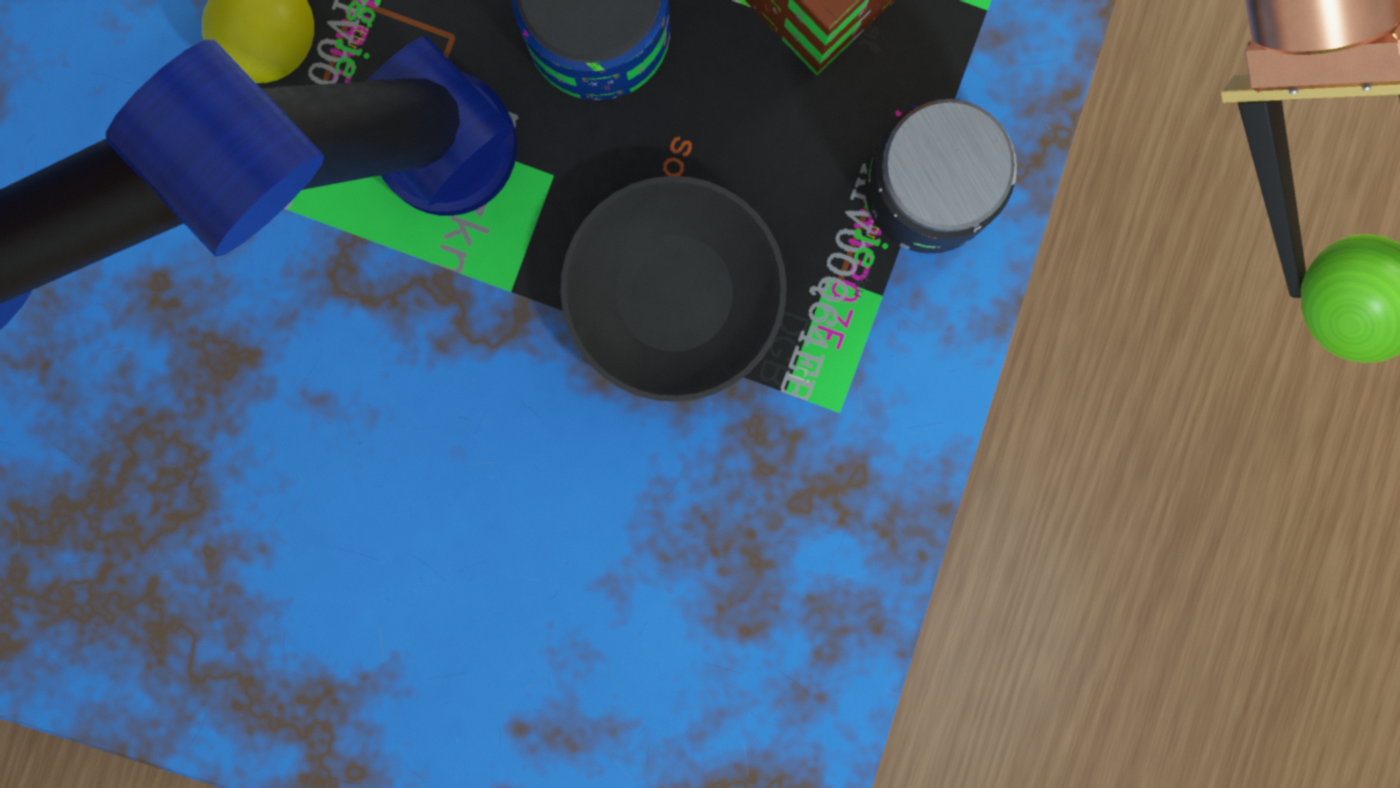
Q: For the log: distance between the jar located at column 940, row 175 and pixel column 509, row 544?
a) 0.5 ft b) 1.8 ft c) 1.0 ft d) 3.4 ft
A: c
Q: For the log: distance between the bowl located at column 673, row 288 and the ball located at column 261, row 34?
a) 1.6 ft b) 0.8 ft
A: b
Q: For the log: distance between pixel column 1331, row 612 and pixel column 1098, row 654?
a) 0.6 ft b) 0.3 ft
A: a
